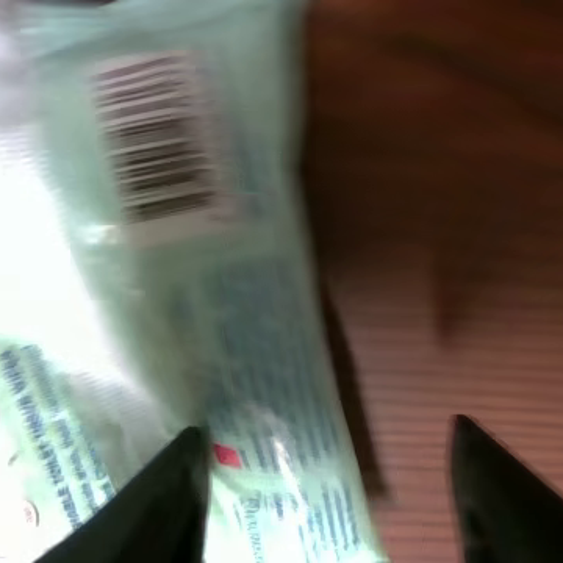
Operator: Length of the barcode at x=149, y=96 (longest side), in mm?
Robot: 28 mm.
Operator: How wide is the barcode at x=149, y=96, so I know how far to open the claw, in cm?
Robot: 1.7 cm.
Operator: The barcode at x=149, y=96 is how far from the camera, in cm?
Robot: 8.9 cm.
